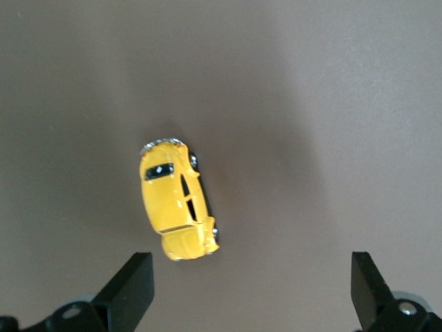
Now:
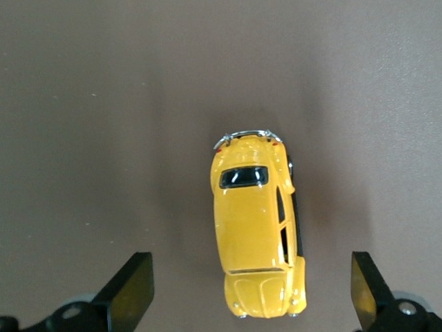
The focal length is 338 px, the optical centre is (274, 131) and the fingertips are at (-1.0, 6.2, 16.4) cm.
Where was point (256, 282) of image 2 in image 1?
[179, 236]
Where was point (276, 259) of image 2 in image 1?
[186, 219]
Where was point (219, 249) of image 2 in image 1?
[150, 218]
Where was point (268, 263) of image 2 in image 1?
[182, 222]
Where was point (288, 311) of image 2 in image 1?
[205, 251]
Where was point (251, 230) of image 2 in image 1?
[168, 204]
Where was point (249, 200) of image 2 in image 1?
[164, 186]
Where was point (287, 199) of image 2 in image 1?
[191, 180]
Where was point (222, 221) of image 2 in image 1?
[150, 202]
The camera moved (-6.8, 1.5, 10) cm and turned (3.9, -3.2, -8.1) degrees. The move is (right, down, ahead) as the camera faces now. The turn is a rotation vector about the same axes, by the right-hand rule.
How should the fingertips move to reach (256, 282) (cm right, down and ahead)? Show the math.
Match in image 1: (179, 236)
Lens distortion: small
Corrected for the turn = (179, 236) rotated by (-3.9, 3.2, 8.1) degrees = (182, 247)
Parallax in x = 182 - 256 = -74 px
Pixels from centre = 182 - 274 = -92 px
Depth = (focal length · move right - pixels from centre · move ahead) / parallax = (338 · (-6.8) - (-92) · 10) / (-74) = (-2298.4 - (-920)) / (-74) = -1378.4 / (-74) = 18.6 cm
Right of the camera = (x - centre x) · depth / focal length = (256 - 274) · 18.6 / 338 = -1.0 cm
Down from the camera = (y - centre y) · depth / focal length = (282 - 131) · 18.6 / 338 = 8.3 cm
Offset = (right, down, depth) - fingertips = (-1.0, 8.3, 18.6) - (-1.0, 6.2, 16.4) = (0.0, 2.1, 2.2) cm
Between the fingers? no
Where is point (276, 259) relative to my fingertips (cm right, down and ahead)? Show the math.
Match in image 1: (186, 219)
Lens distortion: small
Corrected for the turn = (186, 219) rotated by (-3.9, 3.2, 8.1) degrees = (191, 230)
Parallax in x = 191 - 276 = -85 px
Pixels from centre = 191 - 274 = -83 px
Depth = (focal length · move right - pixels from centre · move ahead) / parallax = (338 · (-6.8) - (-83) · 10) / (-85) = (-2298.4 - (-830)) / (-85) = -1468.4 / (-85) = 17.3 cm
Right of the camera = (x - centre x) · depth / focal length = (276 - 274) · 17.3 / 338 = 0.1 cm
Down from the camera = (y - centre y) · depth / focal length = (259 - 131) · 17.3 / 338 = 6.6 cm
Offset = (right, down, depth) - fingertips = (0.1, 6.6, 17.3) - (-1.0, 6.2, 16.4) = (1.1, 0.4, 0.9) cm
Between the fingers? maybe
